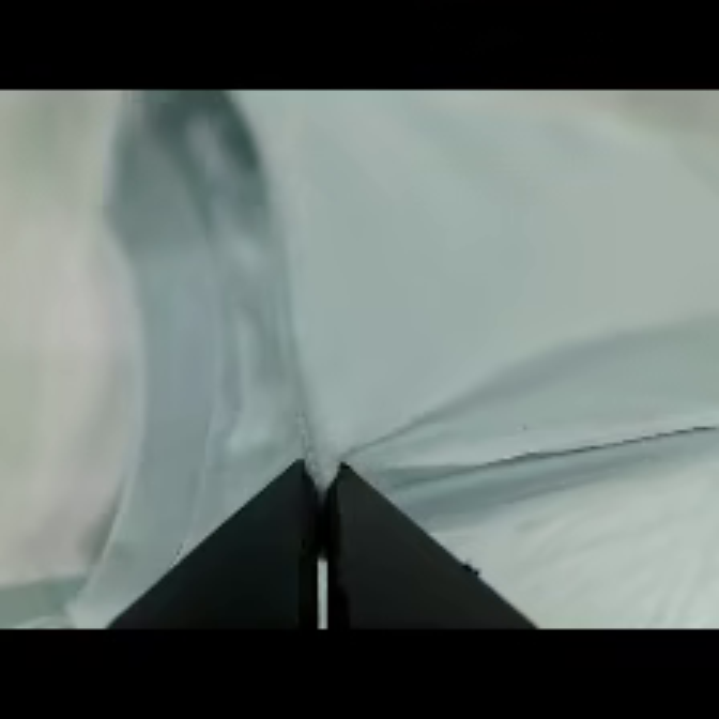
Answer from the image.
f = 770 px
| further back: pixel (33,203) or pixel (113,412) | Pixel (113,412). |
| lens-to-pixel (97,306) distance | 22.5 centimetres. |
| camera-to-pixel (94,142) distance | 20.7 centimetres. |
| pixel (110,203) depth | 21.6 centimetres. |
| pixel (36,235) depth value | 20.9 centimetres. |
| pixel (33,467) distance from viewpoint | 23.3 centimetres. |
